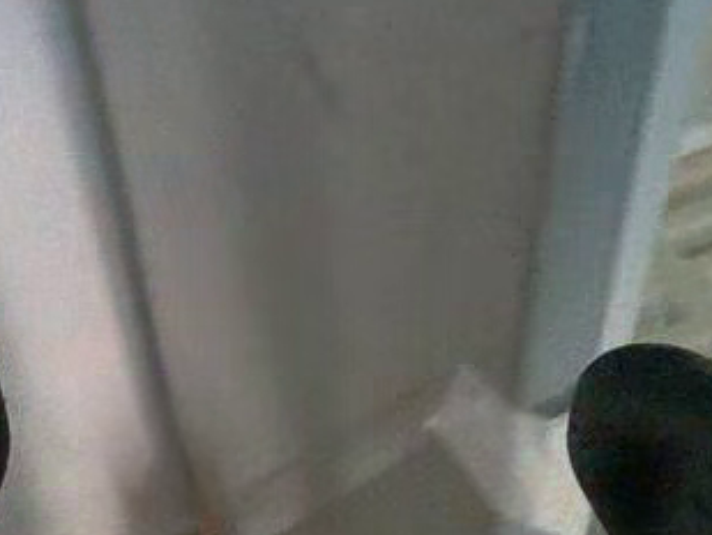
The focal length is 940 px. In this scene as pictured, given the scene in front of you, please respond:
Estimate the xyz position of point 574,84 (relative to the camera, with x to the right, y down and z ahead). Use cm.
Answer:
(3.4, -2.9, 15.9)

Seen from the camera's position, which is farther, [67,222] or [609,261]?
[67,222]

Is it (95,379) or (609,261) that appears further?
(95,379)

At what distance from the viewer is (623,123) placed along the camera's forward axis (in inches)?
6.48

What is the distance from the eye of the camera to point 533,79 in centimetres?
16.4

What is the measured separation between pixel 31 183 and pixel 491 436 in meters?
0.485

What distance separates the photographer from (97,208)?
0.653 m

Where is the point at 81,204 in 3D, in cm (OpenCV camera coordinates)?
(-19.5, -4.5, 64.6)

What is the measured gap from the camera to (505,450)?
21.5 cm

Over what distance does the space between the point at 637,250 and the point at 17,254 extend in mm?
549

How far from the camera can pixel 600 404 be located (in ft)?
0.328

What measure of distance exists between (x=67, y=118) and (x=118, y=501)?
0.387 meters

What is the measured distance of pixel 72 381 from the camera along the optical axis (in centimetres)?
73.1

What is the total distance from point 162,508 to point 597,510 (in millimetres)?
812

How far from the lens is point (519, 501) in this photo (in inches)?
8.83

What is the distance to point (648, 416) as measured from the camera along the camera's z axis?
9.1 cm

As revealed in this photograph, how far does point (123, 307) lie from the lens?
70.9 cm

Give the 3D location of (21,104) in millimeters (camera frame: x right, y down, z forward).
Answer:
(-217, -106, 589)

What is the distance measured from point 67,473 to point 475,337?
660 mm

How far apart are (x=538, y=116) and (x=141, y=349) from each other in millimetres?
616
